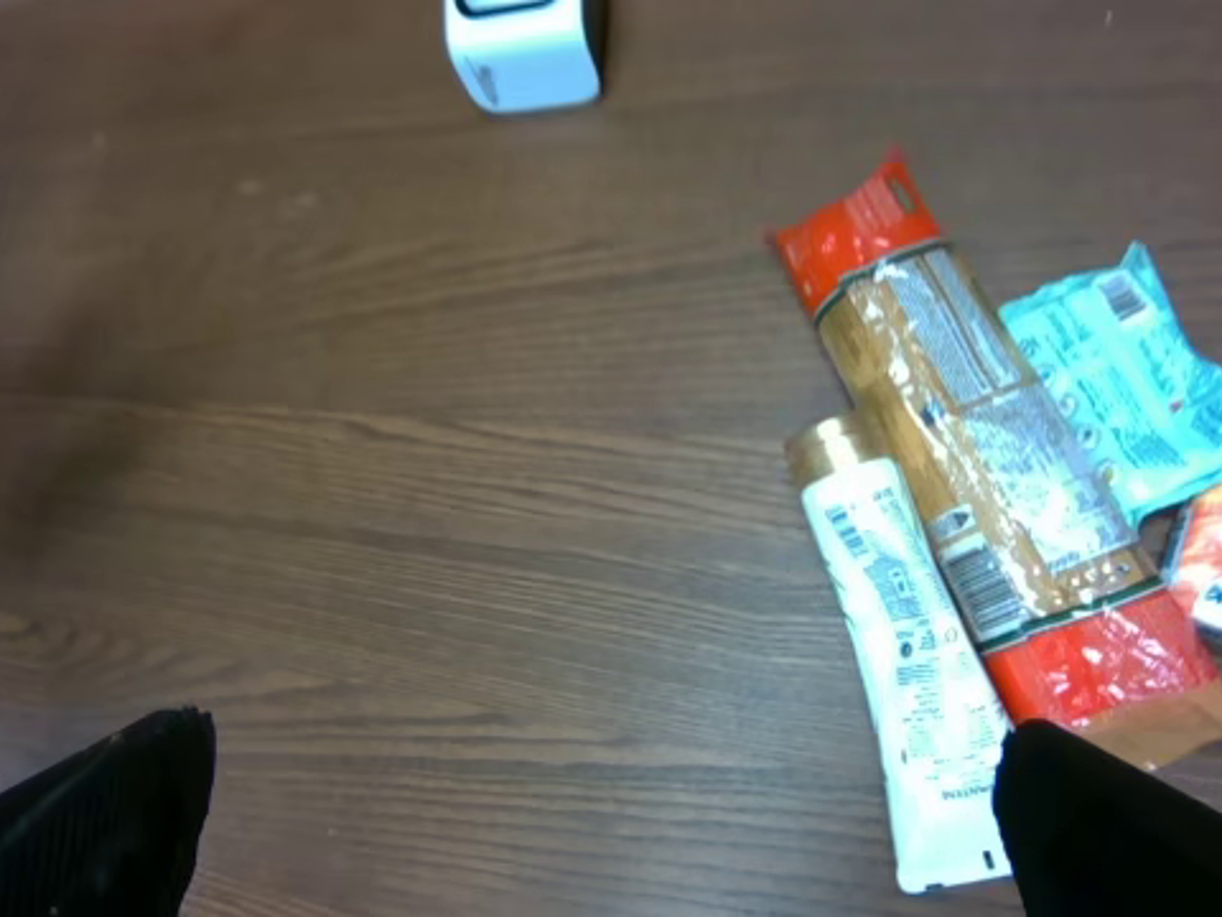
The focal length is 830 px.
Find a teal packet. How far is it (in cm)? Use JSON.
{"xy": [1169, 434], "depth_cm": 36.2}
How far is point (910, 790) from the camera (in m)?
0.353
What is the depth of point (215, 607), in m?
0.526
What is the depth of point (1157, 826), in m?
0.068
